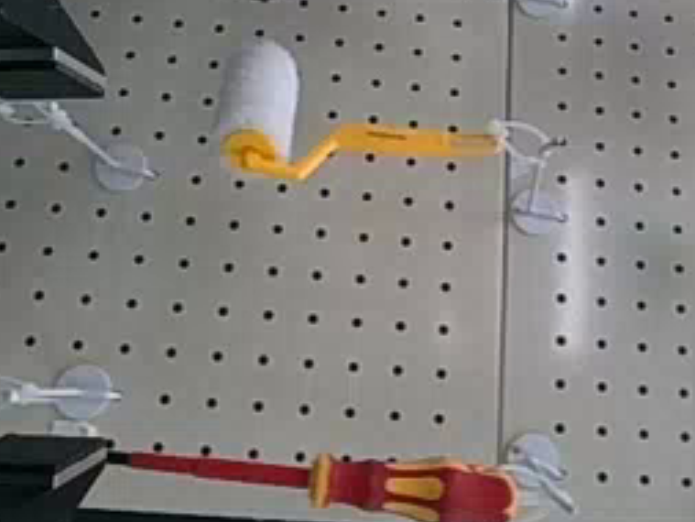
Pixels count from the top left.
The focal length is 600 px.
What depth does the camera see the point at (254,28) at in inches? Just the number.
17.2
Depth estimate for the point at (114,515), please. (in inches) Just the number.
15.4
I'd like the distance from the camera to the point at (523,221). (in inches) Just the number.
16.3
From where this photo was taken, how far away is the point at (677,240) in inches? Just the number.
16.5
